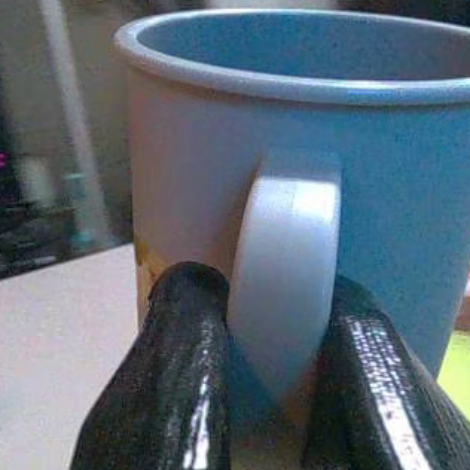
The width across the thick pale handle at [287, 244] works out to 1.3 cm.
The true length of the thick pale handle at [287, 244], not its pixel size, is 3.8 cm.
